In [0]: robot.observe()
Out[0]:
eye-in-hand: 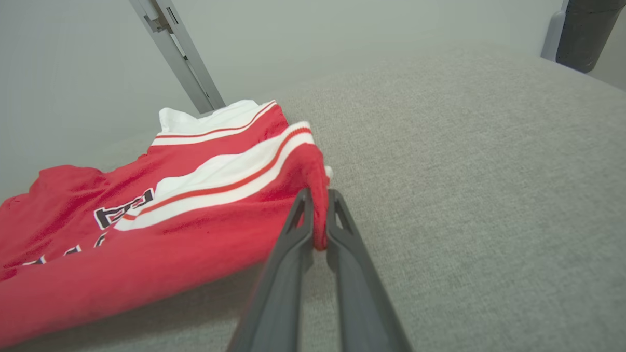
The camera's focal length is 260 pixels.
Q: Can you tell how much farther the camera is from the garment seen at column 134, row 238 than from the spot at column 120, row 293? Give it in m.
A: 0.025 m.
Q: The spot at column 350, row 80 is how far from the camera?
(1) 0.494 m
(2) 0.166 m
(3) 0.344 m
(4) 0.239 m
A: 3
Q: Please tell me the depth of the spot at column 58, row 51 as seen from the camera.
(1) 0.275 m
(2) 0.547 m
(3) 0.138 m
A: 2
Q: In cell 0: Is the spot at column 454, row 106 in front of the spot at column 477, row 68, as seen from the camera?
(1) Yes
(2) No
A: 1
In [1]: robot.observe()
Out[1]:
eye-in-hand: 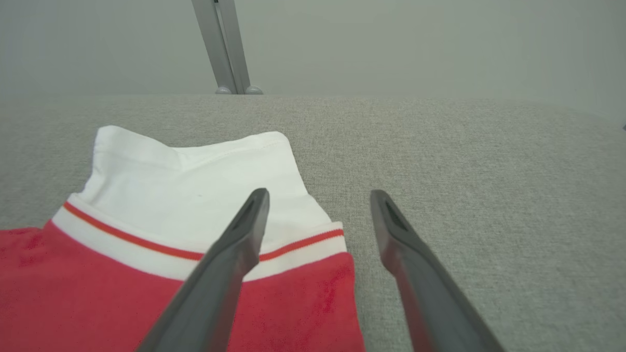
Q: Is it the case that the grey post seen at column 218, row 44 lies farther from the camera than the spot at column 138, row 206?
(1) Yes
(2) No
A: 1
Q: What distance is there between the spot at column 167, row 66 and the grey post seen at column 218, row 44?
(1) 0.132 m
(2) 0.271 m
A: 1
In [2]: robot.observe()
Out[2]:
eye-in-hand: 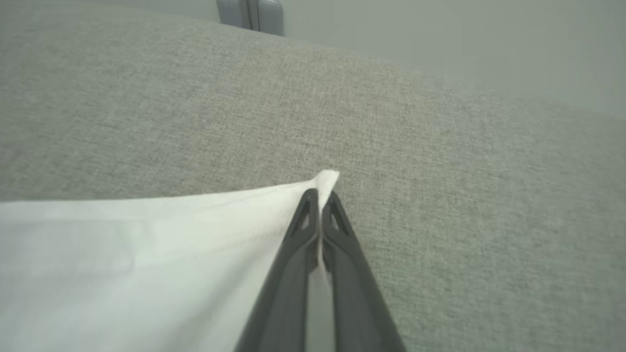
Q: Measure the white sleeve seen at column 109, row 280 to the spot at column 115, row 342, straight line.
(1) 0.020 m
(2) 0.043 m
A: 1
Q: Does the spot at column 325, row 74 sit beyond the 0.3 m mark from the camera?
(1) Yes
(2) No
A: 2
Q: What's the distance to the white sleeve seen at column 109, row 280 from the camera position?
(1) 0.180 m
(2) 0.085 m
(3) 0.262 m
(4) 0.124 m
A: 2
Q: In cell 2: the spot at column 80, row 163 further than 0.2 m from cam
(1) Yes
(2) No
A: 2
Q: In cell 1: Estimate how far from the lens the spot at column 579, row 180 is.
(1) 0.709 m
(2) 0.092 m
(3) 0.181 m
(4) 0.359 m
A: 3
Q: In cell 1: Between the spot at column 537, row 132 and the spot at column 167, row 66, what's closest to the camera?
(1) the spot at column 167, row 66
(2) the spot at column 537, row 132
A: 2
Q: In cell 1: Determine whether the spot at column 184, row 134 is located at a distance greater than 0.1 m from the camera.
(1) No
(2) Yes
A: 2
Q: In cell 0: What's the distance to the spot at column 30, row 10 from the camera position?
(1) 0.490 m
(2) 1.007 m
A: 1
